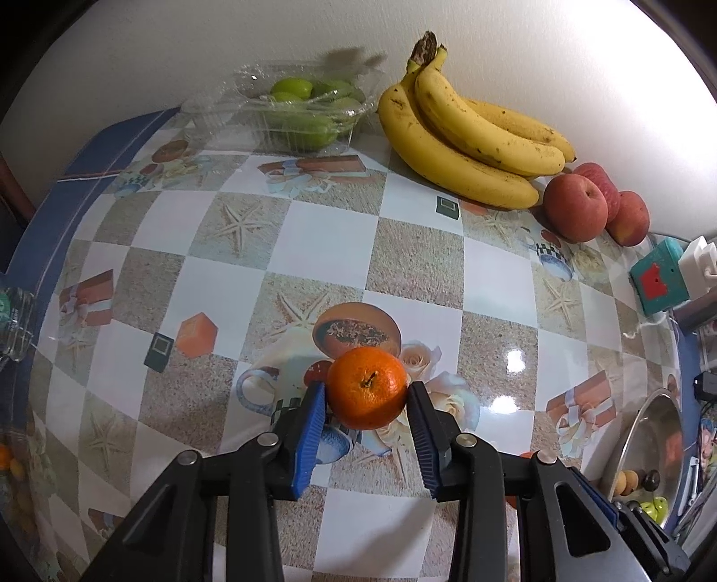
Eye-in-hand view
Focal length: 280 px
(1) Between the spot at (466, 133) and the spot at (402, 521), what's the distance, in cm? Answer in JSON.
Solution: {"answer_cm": 27.9}
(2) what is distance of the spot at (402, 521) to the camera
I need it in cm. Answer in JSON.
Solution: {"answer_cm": 12.8}
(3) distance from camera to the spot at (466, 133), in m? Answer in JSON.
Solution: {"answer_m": 0.174}
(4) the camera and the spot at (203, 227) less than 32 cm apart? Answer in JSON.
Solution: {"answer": true}
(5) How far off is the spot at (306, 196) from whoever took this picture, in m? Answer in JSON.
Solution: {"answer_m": 0.195}
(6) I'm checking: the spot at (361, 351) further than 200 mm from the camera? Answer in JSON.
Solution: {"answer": false}
